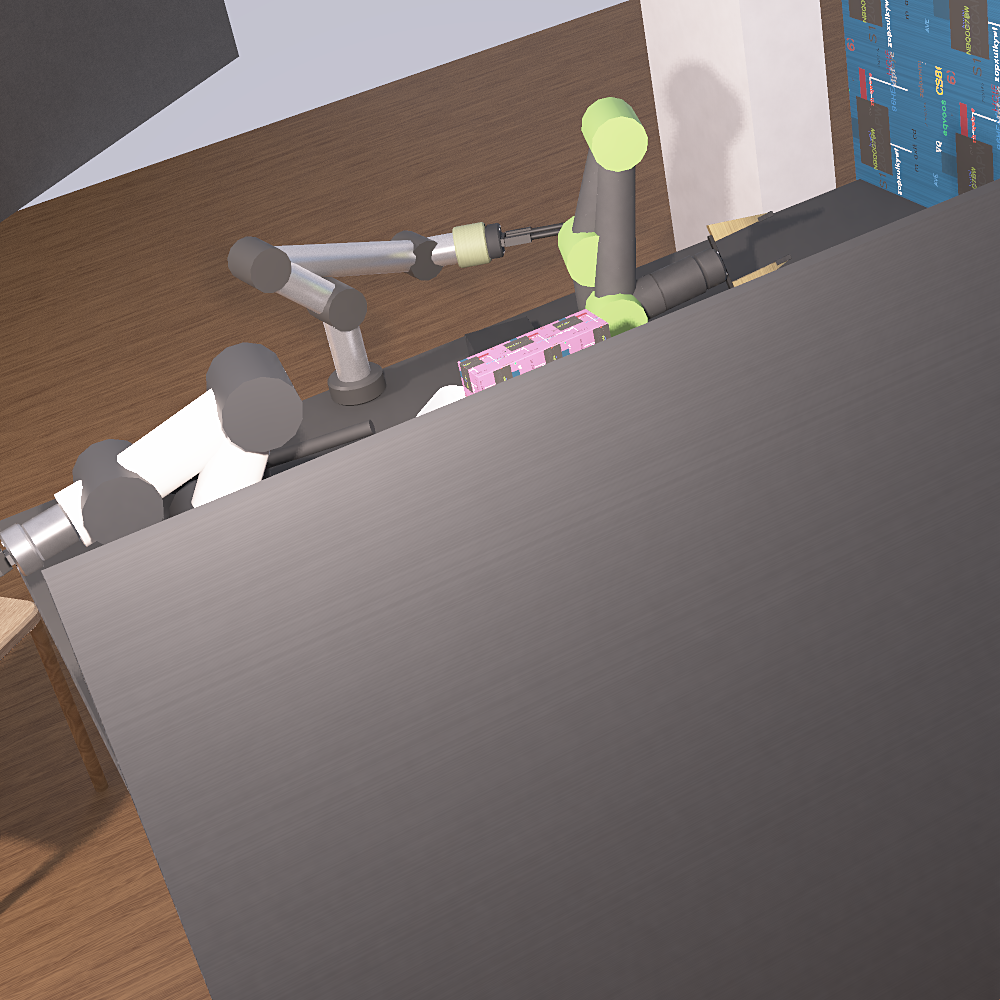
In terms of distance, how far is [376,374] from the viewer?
2768mm

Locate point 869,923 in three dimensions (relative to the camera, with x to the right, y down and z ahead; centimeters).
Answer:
(52.9, 60.6, 248.3)

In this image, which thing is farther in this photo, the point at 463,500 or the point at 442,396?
the point at 442,396

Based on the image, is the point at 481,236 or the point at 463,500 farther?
the point at 481,236

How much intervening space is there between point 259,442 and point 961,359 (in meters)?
0.871

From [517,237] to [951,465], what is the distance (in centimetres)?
97.4

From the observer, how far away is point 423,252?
2.911 metres

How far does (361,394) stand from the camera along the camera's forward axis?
275.4 centimetres

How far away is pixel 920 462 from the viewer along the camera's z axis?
2.145 meters

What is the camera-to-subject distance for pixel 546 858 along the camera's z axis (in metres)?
2.139

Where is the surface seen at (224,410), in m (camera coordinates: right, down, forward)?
(-0.341, -0.111, 2.147)

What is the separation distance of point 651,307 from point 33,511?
0.998 m

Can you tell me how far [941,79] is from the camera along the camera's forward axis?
2.815m

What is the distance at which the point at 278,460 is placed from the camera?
248.1 cm

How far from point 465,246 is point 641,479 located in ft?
3.461

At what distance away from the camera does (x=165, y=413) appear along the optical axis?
16.213ft

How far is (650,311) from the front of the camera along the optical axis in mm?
2618

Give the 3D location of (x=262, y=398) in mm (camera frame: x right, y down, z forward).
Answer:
(-295, -126, 2156)

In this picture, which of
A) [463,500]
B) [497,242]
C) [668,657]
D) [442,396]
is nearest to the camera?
[463,500]

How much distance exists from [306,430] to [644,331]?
968mm

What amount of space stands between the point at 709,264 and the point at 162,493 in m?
0.913

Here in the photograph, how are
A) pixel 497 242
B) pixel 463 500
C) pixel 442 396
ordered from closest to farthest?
pixel 463 500 → pixel 442 396 → pixel 497 242
